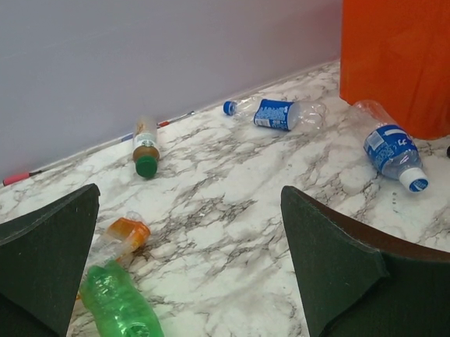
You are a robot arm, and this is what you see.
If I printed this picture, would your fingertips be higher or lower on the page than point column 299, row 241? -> Higher.
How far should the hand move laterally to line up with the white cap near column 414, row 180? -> Right by 30.2 centimeters.
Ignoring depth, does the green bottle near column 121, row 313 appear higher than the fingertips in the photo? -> No.
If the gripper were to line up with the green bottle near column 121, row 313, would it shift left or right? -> Left.
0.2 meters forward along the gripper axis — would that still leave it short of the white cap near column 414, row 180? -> No.
